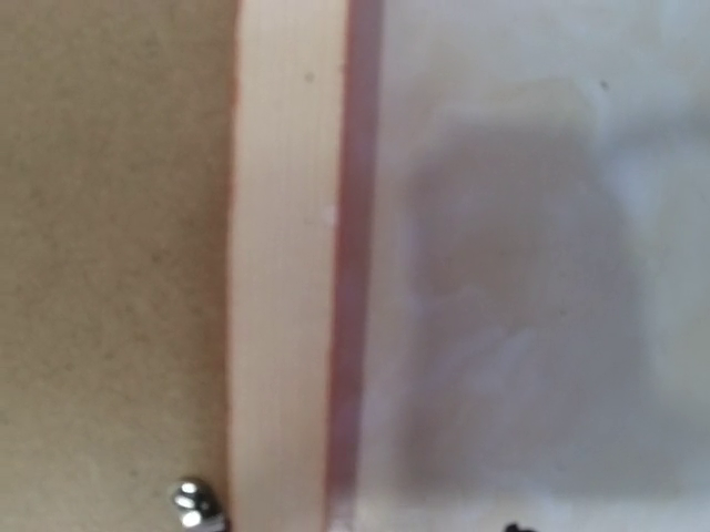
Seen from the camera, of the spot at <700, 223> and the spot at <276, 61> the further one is the spot at <700, 223>.
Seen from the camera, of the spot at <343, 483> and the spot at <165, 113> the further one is the spot at <343, 483>.
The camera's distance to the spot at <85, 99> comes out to 9 cm.
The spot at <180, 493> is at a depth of 9 cm.
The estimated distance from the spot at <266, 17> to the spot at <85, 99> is 3 cm.
